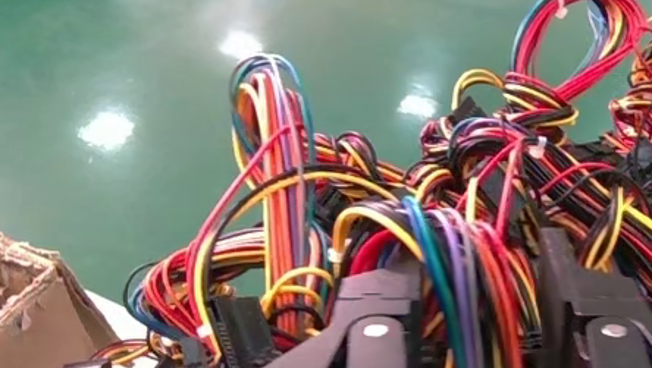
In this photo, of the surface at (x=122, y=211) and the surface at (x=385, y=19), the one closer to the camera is the surface at (x=122, y=211).
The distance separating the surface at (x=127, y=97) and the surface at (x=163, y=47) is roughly 0.9ft.
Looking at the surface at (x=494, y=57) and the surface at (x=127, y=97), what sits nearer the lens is the surface at (x=127, y=97).
